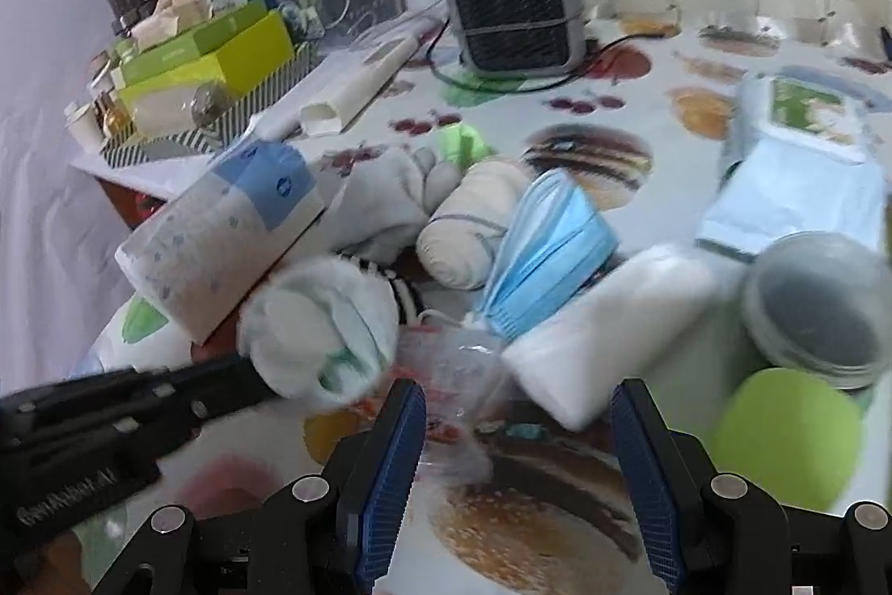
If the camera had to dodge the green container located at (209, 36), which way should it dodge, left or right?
right
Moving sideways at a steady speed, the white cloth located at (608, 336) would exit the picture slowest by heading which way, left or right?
left
